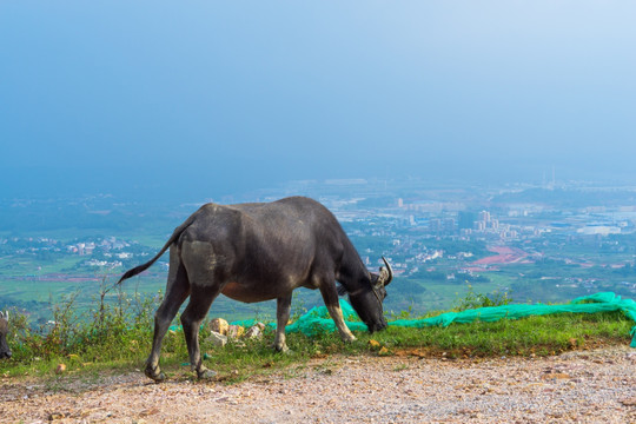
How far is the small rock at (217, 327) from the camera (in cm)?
989.8
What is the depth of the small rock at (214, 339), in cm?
857.4
